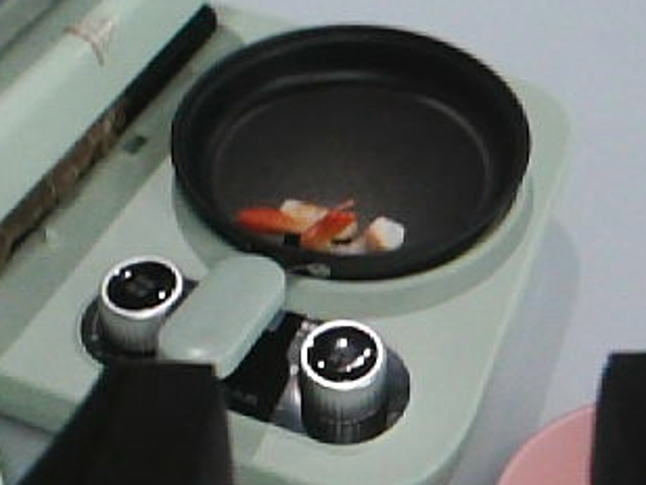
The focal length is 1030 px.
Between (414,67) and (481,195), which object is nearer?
(481,195)

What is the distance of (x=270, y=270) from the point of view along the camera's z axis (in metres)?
0.39

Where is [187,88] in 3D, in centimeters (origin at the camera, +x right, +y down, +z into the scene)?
(-6.9, -7.8, 52.1)

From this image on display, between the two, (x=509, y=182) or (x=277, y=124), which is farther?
(x=277, y=124)

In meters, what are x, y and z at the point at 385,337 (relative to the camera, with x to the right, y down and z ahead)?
(0.025, 0.037, 0.410)

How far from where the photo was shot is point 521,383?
46.6cm

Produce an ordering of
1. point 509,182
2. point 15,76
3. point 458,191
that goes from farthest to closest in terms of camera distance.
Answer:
1. point 458,191
2. point 509,182
3. point 15,76

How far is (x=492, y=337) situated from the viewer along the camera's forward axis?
411 mm

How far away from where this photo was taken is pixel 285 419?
15.14 inches

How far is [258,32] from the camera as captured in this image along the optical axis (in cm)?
55.1

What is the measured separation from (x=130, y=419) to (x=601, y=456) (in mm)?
49

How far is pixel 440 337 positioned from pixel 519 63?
0.916ft

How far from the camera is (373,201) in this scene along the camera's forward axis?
0.47 metres

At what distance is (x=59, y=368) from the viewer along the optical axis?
1.322ft

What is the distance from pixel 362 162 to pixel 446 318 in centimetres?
10.3

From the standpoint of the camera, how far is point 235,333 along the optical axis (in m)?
0.36

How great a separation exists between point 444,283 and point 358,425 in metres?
0.08

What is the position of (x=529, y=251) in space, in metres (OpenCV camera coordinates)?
(0.090, 0.004, 0.443)

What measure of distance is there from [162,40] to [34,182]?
10.0 cm

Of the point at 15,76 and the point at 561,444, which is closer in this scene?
the point at 561,444

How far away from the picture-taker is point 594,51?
25.35 inches

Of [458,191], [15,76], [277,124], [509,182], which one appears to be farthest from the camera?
[277,124]

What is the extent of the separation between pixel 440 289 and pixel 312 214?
0.205 ft
